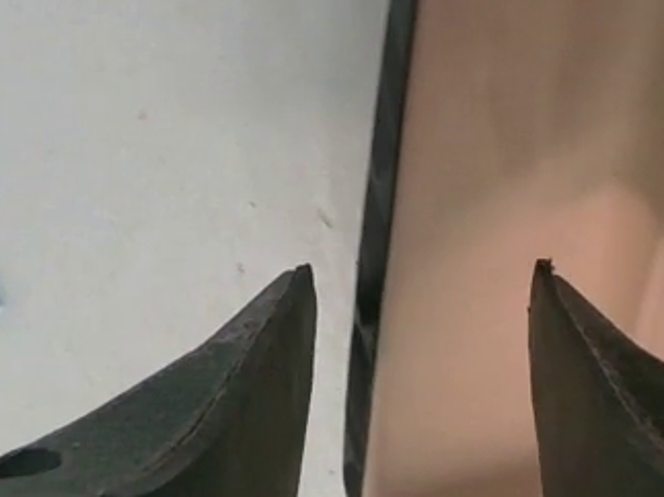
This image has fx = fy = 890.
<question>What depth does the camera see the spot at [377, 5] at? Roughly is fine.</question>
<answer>0.17 m</answer>
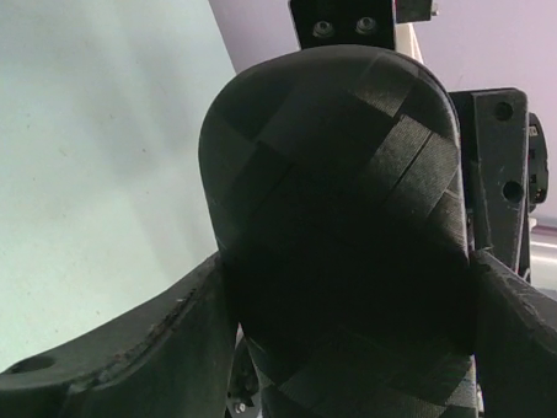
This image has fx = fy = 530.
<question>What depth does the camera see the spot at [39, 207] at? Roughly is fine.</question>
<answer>0.41 m</answer>
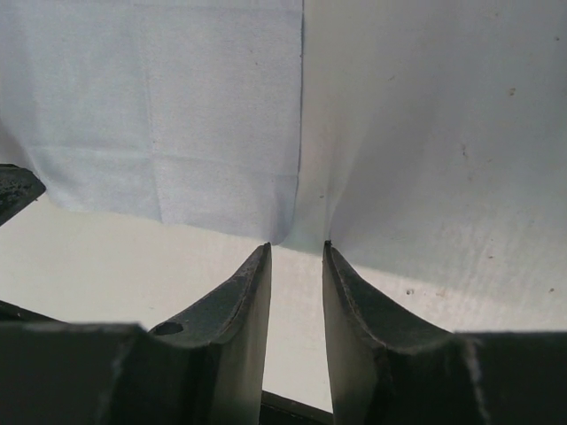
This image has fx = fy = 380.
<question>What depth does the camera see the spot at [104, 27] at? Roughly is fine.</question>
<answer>0.15 m</answer>
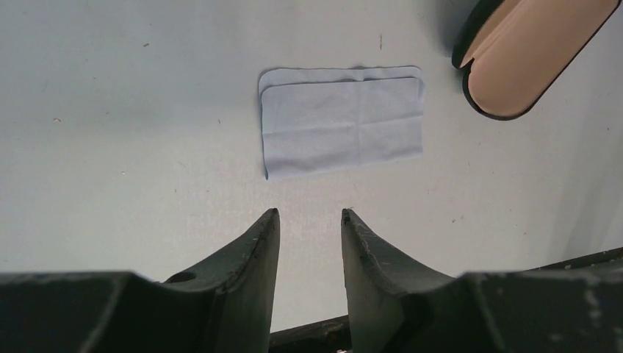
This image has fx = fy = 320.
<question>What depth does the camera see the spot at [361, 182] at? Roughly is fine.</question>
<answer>0.26 m</answer>
